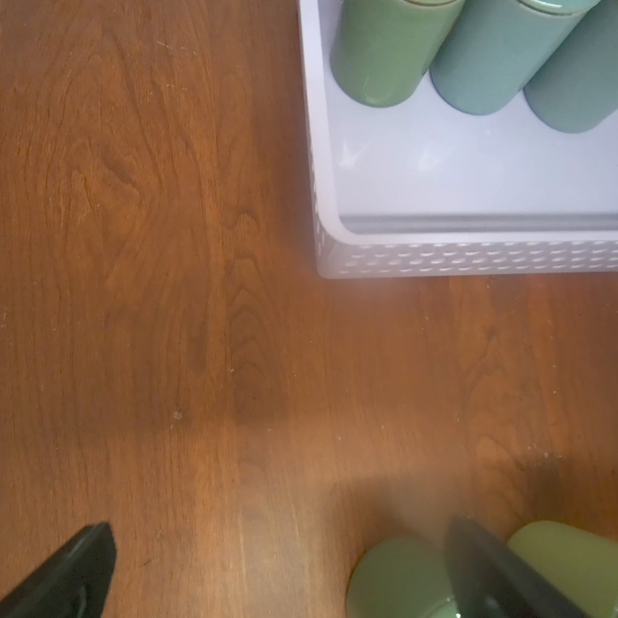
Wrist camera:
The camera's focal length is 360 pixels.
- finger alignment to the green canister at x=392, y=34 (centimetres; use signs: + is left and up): [-7.2, 14.3]
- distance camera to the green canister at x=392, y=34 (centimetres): 23.8
